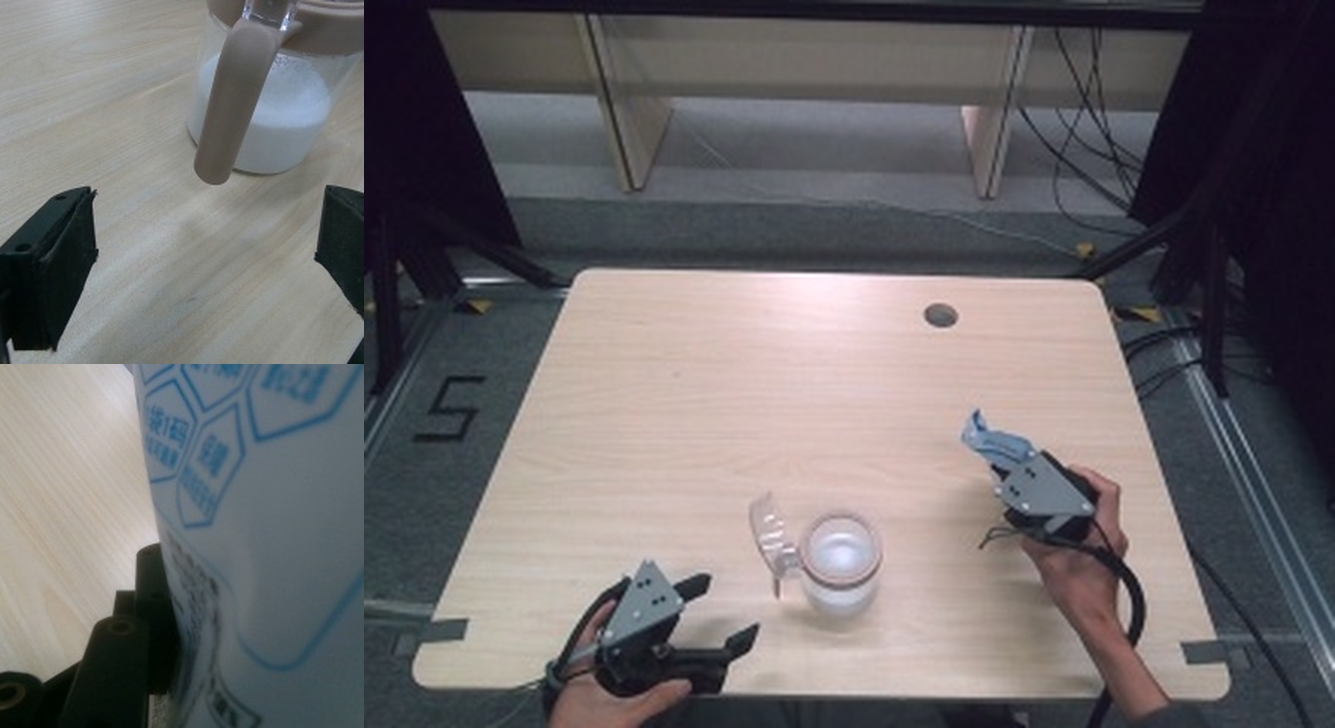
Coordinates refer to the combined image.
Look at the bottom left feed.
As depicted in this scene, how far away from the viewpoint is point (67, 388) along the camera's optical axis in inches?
13.60

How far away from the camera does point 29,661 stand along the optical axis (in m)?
0.158

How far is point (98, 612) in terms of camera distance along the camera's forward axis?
20.3 cm

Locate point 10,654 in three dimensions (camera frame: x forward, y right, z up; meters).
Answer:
(0.154, -0.080, -0.051)

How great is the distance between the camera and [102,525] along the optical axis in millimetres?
254

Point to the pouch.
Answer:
[318, 517]

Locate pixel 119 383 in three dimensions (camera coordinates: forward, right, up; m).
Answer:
(0.444, -0.081, 0.211)

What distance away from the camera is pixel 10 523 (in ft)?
0.650

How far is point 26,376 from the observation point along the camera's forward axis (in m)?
0.310

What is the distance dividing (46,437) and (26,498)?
79 mm

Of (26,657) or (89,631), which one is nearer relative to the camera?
(26,657)

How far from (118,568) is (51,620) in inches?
2.73

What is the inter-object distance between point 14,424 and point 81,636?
177 millimetres

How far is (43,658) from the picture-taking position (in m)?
0.163

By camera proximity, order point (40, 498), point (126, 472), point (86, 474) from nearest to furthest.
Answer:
1. point (40, 498)
2. point (86, 474)
3. point (126, 472)

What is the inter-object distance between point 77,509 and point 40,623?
10.0 centimetres

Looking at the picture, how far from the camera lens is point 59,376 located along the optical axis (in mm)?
352

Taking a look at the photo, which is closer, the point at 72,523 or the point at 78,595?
the point at 78,595
